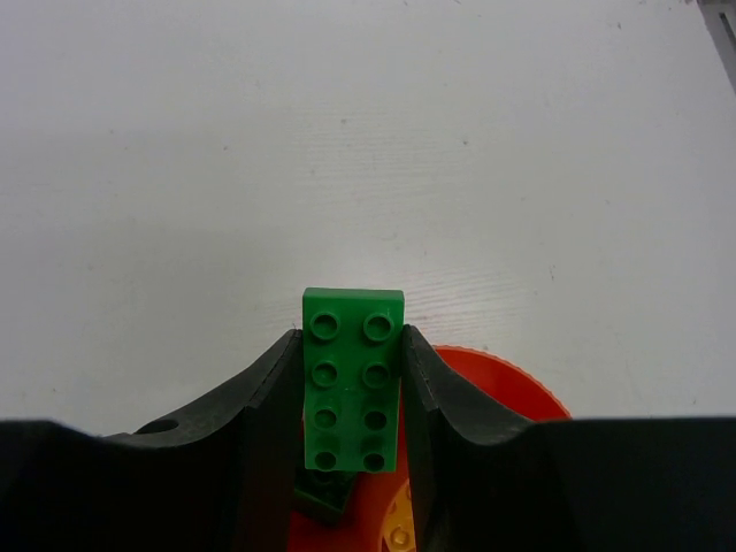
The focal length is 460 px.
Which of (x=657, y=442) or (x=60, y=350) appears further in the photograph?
(x=60, y=350)

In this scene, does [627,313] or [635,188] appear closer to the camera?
[627,313]

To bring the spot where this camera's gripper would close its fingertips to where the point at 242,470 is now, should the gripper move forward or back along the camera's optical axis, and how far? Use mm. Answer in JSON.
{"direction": "back", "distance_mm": 76}

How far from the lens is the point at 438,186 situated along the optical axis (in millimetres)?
328

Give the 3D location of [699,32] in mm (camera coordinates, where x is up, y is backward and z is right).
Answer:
(227, -414, 303)

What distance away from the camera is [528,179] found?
34.1 cm

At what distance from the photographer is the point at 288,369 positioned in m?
0.113

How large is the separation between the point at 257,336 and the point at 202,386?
43mm

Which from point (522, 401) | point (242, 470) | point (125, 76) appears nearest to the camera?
point (242, 470)

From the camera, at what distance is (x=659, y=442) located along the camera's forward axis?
0.033 meters

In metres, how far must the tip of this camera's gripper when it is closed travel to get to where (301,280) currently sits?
0.152

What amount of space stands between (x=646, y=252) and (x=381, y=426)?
29.0 cm

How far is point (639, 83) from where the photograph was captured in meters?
0.385

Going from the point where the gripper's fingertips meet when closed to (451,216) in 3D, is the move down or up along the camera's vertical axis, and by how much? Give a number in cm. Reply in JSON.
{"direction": "up", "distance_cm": 6.4}

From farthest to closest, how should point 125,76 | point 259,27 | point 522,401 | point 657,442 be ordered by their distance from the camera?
point 259,27 → point 125,76 → point 522,401 → point 657,442

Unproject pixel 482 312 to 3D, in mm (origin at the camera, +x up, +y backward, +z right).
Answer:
(-22, -307, 76)

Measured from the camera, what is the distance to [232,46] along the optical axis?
13.20 inches

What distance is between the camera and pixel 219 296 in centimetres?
28.4

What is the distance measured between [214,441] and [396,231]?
259 mm

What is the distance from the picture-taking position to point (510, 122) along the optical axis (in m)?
0.353

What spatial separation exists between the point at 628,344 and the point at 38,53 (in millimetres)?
458

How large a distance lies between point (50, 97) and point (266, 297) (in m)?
0.203

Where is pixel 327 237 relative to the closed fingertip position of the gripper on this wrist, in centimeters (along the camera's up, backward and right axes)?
(4.7, -15.6, -2.4)

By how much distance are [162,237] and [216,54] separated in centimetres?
14.6

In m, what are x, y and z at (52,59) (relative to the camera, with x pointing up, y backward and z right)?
(0.153, -0.312, -0.221)

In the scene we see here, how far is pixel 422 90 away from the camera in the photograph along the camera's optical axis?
13.75 inches
